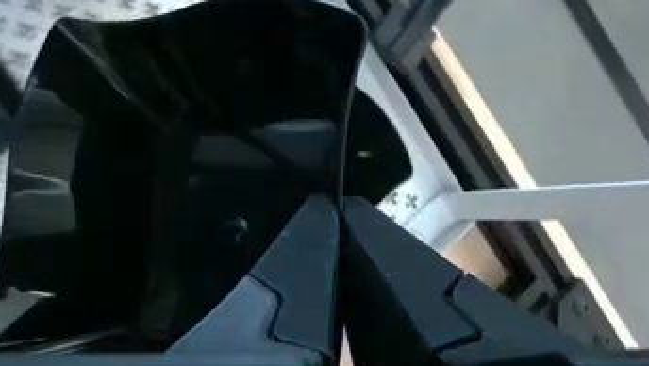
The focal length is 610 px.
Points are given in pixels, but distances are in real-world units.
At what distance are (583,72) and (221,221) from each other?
1.578 metres

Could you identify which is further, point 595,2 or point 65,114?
point 595,2

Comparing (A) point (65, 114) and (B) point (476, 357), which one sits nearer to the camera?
(B) point (476, 357)

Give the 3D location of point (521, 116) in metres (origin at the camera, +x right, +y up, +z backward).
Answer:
(0.455, 0.158, -1.446)

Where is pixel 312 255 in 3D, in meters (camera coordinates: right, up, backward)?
(-0.002, -0.009, -0.082)

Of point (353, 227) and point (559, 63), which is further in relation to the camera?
point (559, 63)

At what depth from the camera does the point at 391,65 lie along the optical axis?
0.907 feet

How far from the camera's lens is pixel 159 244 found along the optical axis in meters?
0.141

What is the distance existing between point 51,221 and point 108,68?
37 millimetres

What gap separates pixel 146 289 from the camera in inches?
5.55

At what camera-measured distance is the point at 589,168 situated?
4.995 ft

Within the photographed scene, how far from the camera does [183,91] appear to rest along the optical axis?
0.448ft

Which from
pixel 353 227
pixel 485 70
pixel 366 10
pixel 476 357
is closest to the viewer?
pixel 476 357

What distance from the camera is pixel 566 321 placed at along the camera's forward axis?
304 millimetres

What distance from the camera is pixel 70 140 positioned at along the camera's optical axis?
14.1 cm

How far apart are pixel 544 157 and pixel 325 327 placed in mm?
1491

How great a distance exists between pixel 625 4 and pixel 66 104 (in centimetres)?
176.5

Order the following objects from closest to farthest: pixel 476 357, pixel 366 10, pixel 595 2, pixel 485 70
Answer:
1. pixel 476 357
2. pixel 366 10
3. pixel 485 70
4. pixel 595 2

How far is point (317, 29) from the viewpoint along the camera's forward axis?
12.6 cm

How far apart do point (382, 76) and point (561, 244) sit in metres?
0.124

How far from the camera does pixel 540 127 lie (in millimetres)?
1468

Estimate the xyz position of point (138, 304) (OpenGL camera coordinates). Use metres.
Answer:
(-0.042, -0.027, -0.141)

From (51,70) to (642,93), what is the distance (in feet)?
5.697
